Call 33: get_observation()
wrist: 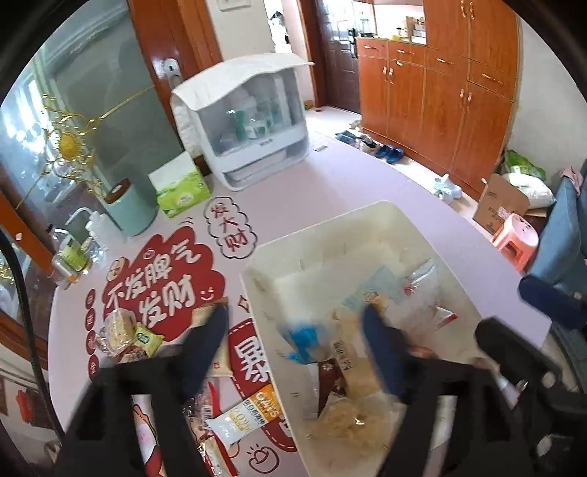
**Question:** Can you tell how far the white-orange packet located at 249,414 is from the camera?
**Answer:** 22.6 centimetres.

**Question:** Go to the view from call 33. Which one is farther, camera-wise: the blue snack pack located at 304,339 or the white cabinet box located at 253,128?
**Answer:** The white cabinet box.

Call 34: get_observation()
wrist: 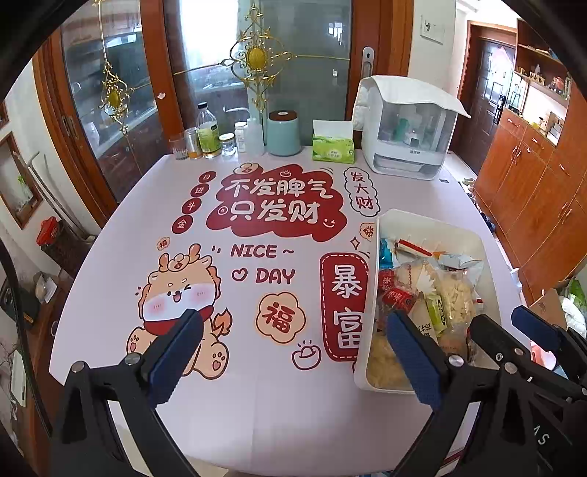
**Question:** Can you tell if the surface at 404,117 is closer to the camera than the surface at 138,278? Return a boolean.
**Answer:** False

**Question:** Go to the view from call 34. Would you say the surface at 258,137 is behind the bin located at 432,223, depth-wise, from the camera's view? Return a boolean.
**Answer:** True

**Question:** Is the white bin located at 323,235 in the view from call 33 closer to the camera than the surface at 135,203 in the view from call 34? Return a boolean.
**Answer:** True

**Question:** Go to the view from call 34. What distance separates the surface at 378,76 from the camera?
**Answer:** 41.3 centimetres.

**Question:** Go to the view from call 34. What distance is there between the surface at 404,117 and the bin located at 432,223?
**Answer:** 31.6 centimetres.

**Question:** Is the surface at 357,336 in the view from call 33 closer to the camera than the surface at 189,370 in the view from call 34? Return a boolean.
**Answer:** True

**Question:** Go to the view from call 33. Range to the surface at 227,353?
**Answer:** 29.2 centimetres.

